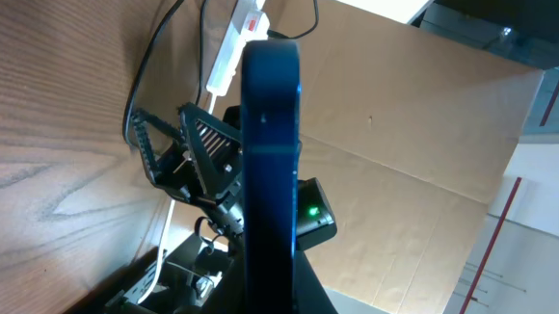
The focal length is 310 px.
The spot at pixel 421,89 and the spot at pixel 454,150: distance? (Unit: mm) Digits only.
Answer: 205
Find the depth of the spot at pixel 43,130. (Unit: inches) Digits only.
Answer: 8.7
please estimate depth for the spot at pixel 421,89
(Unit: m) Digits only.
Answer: 0.919
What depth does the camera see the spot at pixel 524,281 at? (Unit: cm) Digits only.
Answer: 303.8
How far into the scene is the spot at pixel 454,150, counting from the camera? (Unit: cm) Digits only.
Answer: 92.1
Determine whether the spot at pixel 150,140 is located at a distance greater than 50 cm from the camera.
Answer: No
